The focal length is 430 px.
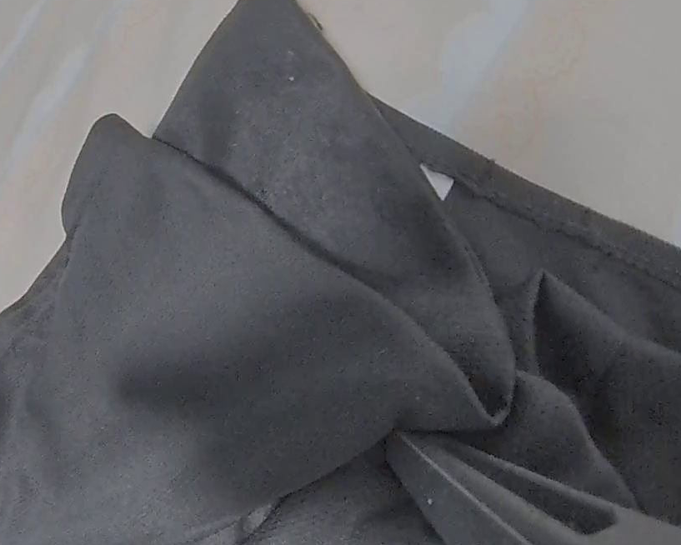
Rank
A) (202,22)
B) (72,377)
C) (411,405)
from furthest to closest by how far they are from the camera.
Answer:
(202,22), (72,377), (411,405)

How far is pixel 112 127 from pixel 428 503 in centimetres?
15.4

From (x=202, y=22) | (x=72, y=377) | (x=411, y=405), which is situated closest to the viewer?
(x=411, y=405)

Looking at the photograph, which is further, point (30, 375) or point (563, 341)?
point (30, 375)

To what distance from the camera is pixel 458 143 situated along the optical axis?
0.119 meters

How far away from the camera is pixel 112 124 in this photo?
0.143 metres

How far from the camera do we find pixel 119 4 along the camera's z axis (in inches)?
6.26

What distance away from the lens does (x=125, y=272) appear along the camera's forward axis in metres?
0.125

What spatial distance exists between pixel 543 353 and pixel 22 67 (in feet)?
0.850

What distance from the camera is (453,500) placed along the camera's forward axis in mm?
79

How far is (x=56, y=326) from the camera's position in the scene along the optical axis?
5.08 inches

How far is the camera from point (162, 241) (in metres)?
0.122

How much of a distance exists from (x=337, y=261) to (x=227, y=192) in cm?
3.8

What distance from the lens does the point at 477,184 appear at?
116mm

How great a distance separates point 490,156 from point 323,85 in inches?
2.02

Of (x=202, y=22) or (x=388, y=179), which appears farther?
(x=202, y=22)

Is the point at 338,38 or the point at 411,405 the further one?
the point at 338,38

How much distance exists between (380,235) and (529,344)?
0.144 feet

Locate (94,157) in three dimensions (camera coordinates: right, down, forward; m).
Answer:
(-0.089, -0.043, 0.139)

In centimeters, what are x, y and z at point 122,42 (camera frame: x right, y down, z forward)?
(-8.8, -10.1, 15.4)

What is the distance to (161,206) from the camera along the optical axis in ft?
0.412

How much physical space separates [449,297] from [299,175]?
0.169ft

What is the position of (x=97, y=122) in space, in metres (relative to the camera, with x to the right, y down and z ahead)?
(-0.094, -0.061, 0.148)
